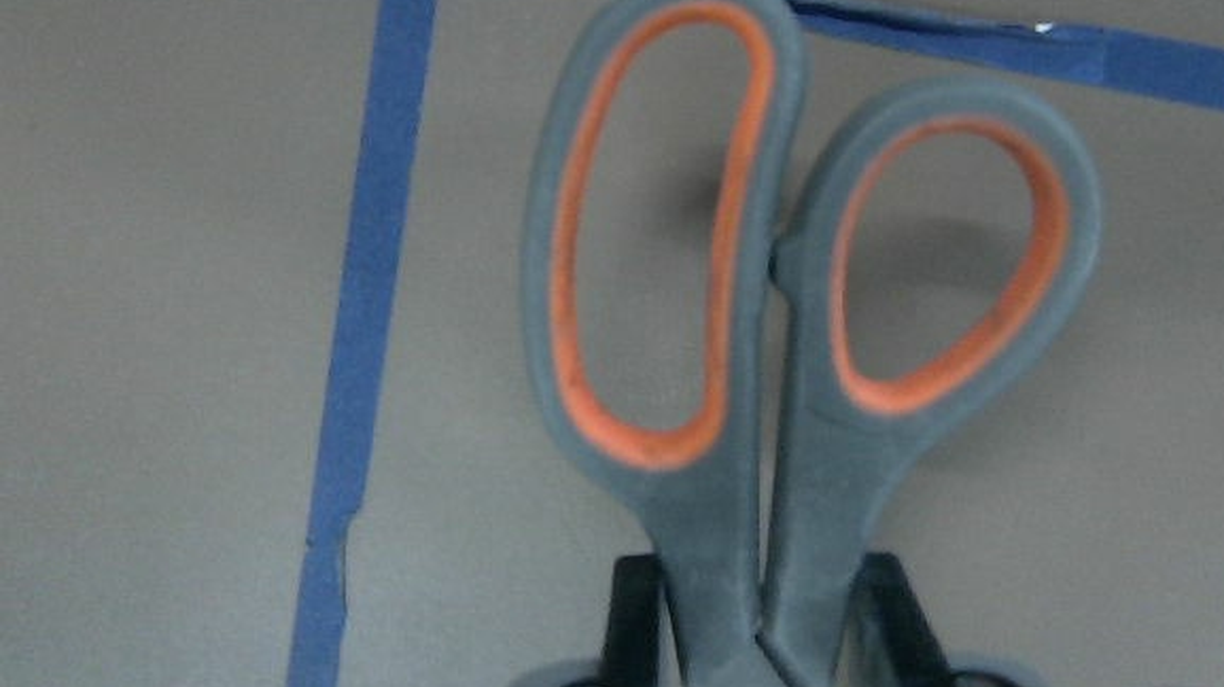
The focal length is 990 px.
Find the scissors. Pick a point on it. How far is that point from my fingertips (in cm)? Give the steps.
Where the fingertips would meet: pixel (755, 615), depth ≈ 16.0 cm
Scissors: pixel (756, 643), depth ≈ 14.4 cm
Ahead = object depth − fingertip depth = 14.4 − 16.0 = -1.6 cm
Right of the fingertips ≈ -0.1 cm
Down from the fingertips ≈ -0.2 cm
Distance = √(ahead² + right² + down²) = √((-1.6)² + (-0.1)² + (-0.2)²) = 1.6 cm
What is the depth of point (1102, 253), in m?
0.171
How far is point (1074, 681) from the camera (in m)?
0.185
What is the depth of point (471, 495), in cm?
18.4
